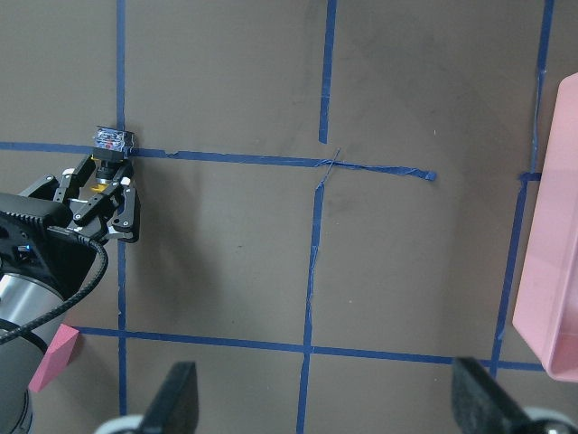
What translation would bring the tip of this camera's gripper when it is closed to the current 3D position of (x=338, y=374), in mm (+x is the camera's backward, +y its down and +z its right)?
(-381, 144, 50)

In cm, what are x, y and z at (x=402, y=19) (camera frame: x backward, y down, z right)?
(-46.3, -22.0, 12.4)

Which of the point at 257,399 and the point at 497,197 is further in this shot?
the point at 257,399

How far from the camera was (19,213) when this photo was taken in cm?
33.6

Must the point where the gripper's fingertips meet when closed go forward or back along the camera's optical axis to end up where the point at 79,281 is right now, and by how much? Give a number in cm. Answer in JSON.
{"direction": "forward", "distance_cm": 23.0}

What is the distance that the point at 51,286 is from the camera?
0.366 meters

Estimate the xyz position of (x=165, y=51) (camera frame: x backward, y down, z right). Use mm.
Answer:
(-484, -193, -144)

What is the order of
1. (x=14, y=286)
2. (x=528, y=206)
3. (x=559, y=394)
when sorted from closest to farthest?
(x=14, y=286), (x=528, y=206), (x=559, y=394)

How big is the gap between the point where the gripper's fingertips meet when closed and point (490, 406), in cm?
6.2

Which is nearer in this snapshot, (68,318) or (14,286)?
(14,286)

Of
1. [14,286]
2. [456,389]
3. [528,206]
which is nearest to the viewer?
[456,389]

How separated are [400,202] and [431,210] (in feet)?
0.122

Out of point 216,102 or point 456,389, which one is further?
point 216,102

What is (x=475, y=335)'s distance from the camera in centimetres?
52.1

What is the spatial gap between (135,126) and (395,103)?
12.09 inches

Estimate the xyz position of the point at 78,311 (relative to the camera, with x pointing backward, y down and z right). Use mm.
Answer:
(-548, 122, -277)

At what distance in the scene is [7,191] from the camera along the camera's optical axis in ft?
1.726

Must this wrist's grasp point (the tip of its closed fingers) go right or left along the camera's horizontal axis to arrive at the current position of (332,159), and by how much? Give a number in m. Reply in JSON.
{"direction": "right", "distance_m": 0.038}

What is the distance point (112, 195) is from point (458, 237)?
39.5cm

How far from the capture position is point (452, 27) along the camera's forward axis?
46.1cm

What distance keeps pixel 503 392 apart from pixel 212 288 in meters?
0.443

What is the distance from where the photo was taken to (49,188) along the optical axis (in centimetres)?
45.1

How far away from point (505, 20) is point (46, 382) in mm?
682

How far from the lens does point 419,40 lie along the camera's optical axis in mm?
466

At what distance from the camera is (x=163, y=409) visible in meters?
0.115

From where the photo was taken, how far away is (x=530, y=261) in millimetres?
482

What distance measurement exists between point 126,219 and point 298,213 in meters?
0.194
